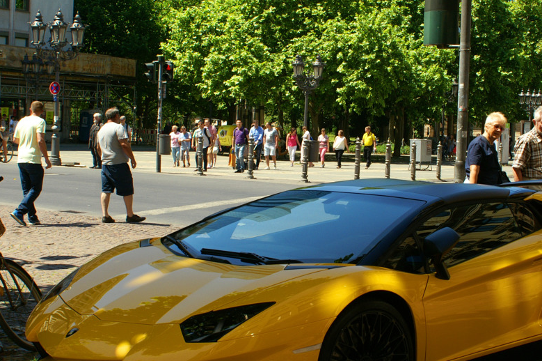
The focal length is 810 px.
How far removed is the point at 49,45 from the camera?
32.4m

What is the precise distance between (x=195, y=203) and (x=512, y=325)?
38.2 ft

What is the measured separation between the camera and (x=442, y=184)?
4894 millimetres

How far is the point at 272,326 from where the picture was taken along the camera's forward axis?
3550 mm

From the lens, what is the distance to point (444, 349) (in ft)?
13.7

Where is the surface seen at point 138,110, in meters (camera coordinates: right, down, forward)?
(-9.67, -5.10, 59.25)

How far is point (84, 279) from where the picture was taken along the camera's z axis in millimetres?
4535

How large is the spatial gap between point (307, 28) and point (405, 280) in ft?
118

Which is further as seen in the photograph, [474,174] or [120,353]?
[474,174]

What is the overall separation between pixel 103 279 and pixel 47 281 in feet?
11.0

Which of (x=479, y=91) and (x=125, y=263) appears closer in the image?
(x=125, y=263)

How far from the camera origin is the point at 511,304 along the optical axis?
4.47 meters

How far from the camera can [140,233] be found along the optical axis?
11.1 metres

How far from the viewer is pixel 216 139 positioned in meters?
30.8

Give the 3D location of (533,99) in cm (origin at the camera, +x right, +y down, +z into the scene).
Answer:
(1359, -419, 4106)

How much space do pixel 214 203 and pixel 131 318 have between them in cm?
1197

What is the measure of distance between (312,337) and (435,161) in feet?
135

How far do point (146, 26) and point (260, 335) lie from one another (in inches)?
2002

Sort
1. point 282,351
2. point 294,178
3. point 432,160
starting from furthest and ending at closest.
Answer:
point 432,160 → point 294,178 → point 282,351

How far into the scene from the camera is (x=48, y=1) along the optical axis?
5305 centimetres

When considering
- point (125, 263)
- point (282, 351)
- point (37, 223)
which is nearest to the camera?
point (282, 351)

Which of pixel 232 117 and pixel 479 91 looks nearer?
pixel 479 91

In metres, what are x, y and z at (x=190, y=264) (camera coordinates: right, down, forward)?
(-0.43, 0.44, 4.28)
